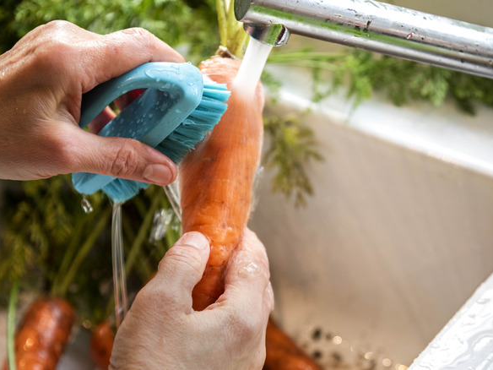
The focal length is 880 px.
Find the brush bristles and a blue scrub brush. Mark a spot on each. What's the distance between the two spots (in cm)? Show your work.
Brush bristles: pixel (180, 138), depth ≈ 58.4 cm
Blue scrub brush: pixel (153, 117), depth ≈ 55.4 cm
Offset across the image ≈ 1.7 cm
Depth offset = 58.4 − 55.4 = 3.0 cm
Straight-line distance = √(offset across the image² + depth offset²) = √(1.7² + 3.0²) = 3.4 cm
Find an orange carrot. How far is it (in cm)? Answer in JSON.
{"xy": [222, 179], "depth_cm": 61.3}
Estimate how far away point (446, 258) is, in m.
0.82
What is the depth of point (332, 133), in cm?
85.6
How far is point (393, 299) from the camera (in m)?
0.86
